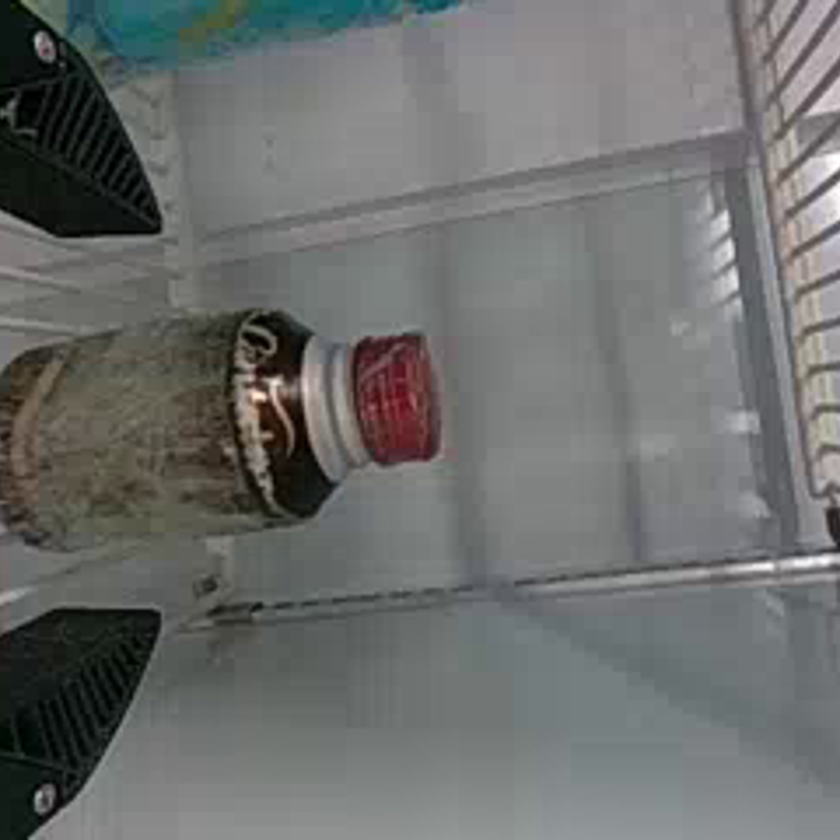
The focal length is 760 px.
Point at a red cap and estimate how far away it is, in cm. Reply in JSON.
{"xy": [397, 407], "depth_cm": 21.1}
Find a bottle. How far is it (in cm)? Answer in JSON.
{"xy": [190, 425], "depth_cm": 20.2}
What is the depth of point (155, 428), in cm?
20.4
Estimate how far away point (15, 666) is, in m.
0.133
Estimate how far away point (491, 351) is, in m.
0.373
